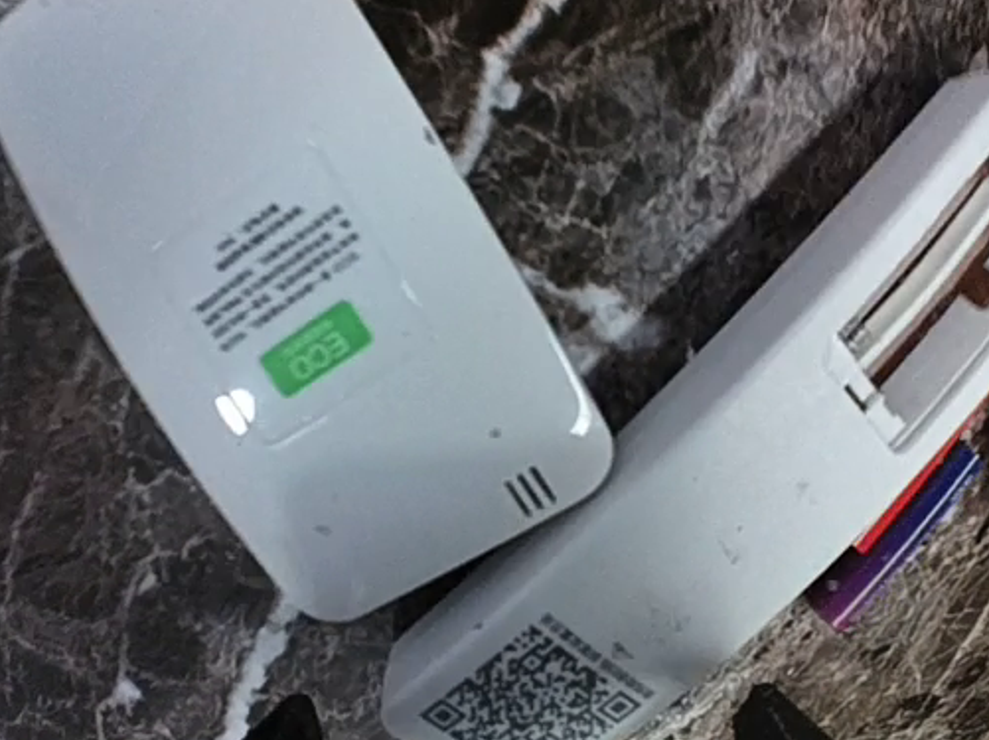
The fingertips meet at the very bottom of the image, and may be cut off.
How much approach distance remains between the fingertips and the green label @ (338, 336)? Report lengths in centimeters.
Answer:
Something like 1.6 cm.
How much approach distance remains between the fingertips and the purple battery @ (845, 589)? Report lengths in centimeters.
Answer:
Something like 2.3 cm.
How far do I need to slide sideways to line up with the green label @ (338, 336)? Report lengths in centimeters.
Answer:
Something like 2.5 cm to the left.
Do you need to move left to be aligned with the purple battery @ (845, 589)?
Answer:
No.
